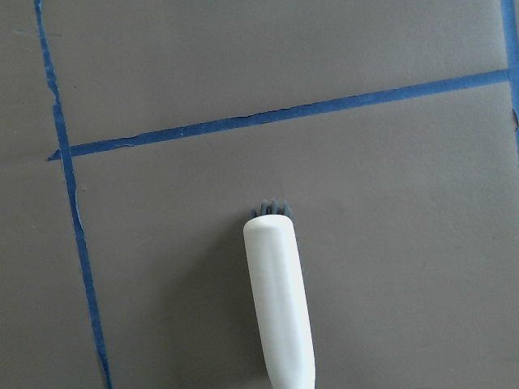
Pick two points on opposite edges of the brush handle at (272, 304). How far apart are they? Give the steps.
True size ≈ 3.9 cm
Edges: (255, 307), (305, 299)
Size in pixels = √((305 − 255)² + (307 − 299)²) = 51 px
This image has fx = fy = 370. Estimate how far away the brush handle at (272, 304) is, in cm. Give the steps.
Distance = focal length × true size / size in pixels = 370 × 3.9 / 51 = 28.3 cm
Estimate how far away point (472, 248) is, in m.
0.325
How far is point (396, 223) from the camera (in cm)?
32.9
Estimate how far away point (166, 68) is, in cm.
33.8
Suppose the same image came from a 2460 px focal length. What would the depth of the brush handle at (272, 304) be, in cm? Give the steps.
Distance = focal length × true size / size in pixels = 2460 × 3.9 / 51 = 188.1 cm
